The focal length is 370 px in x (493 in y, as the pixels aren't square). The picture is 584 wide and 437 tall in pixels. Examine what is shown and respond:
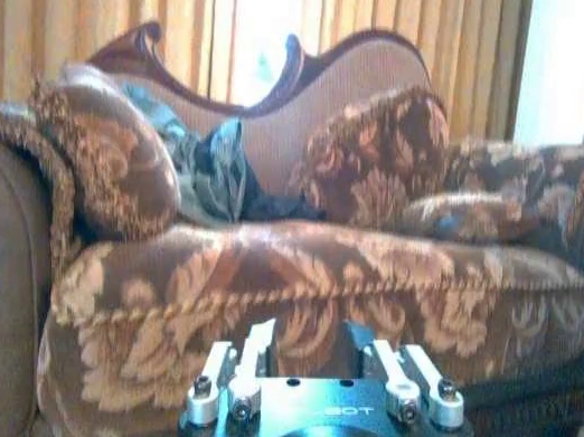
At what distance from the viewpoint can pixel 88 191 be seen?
0.598 meters

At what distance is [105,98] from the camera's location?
26.33 inches

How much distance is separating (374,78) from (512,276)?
103.7cm

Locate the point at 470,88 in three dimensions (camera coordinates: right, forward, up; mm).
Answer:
(1410, 2852, 769)

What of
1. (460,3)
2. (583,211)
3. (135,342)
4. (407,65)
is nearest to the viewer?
(135,342)

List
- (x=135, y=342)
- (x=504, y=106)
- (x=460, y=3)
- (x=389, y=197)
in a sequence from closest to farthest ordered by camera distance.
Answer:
(x=135, y=342) < (x=389, y=197) < (x=460, y=3) < (x=504, y=106)

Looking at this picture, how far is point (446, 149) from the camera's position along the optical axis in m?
1.579

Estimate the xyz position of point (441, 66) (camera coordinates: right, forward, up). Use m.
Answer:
(1.104, 2.670, 0.843)

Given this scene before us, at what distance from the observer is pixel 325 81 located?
162.8cm

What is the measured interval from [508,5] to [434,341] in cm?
289.6

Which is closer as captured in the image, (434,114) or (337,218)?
(337,218)

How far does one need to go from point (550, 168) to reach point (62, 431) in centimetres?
144.1

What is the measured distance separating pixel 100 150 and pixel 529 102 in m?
2.741

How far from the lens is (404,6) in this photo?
242.2 cm

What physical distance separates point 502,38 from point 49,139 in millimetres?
3242

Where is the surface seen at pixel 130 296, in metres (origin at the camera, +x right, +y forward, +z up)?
(-0.242, 0.546, -0.088)

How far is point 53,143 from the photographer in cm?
58.9

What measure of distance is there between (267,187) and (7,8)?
1250mm

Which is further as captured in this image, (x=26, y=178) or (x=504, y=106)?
(x=504, y=106)

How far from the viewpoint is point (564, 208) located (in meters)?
1.109

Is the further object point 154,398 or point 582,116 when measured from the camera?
point 582,116

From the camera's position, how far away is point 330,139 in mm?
1359

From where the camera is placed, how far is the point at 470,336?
781mm
